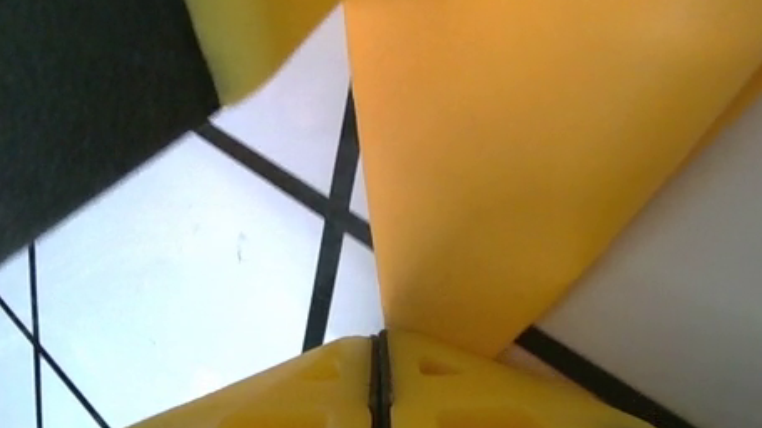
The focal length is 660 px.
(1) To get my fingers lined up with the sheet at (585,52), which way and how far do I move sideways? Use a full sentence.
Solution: The horizontal offset in the image from the tool tip to the sheet at (585,52) is 2.0cm to the right.
